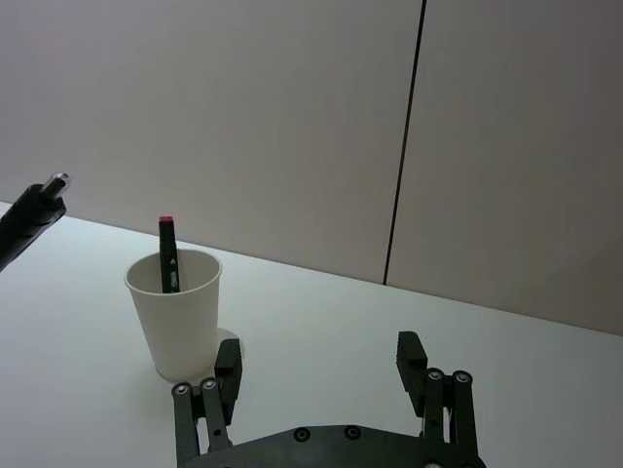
[request] Which has the larger distance to the camera, the cup at (x=177, y=317) or the surface at (x=299, y=250)?
[reply] surface at (x=299, y=250)
[request] Along the viewing direction, how far away is the surface at (x=369, y=236) (m)? Roughly is fine. Number only.
[reply] 0.55
[request] Could you check if the surface at (x=468, y=180) is closer to the camera than 0.3 m?
[reply] no
[request] distance camera the surface at (x=501, y=276)
Measure in m. Roughly is fine. Number only.
[reply] 0.51
[request] For this image, determine the depth of the surface at (x=120, y=143). Measure in m. Roughly is fine. Number only.
[reply] 0.62
